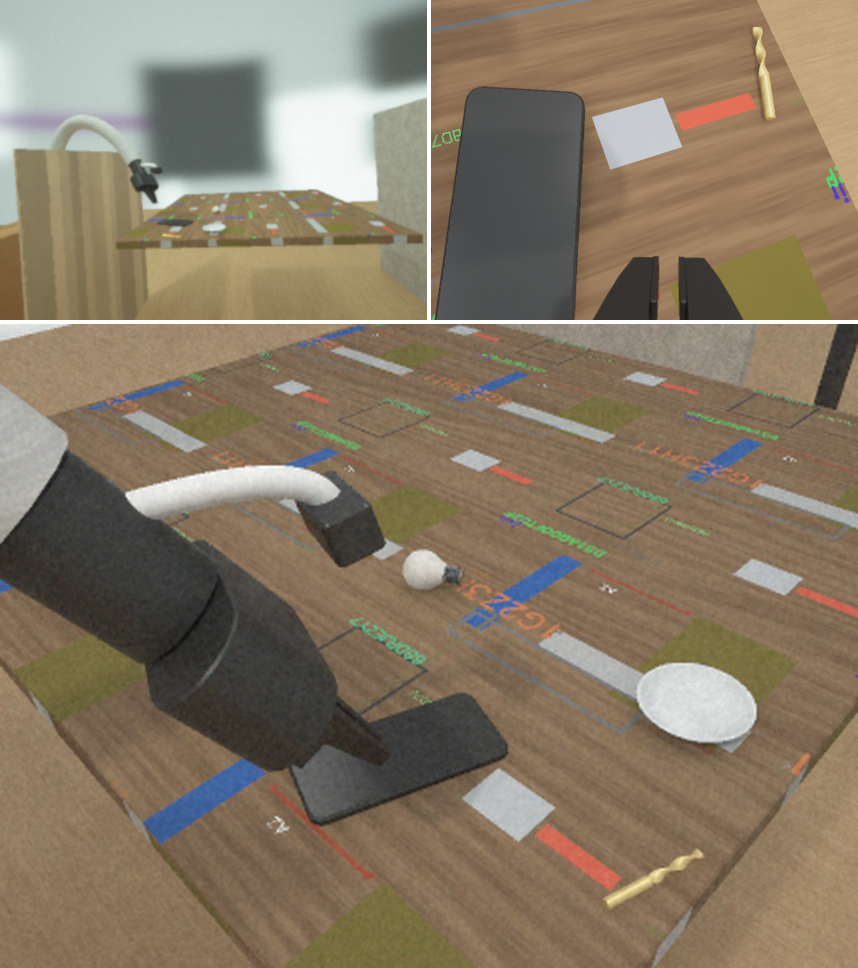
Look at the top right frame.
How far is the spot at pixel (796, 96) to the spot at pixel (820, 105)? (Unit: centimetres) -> Estimated: 110.3 cm.
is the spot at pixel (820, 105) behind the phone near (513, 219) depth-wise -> Yes.
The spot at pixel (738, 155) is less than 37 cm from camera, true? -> Yes.
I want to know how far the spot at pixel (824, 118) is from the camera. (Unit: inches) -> Approximately 47.6 in.
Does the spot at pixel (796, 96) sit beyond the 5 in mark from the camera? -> Yes.
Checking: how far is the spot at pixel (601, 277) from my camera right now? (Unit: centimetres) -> 21.0 cm.
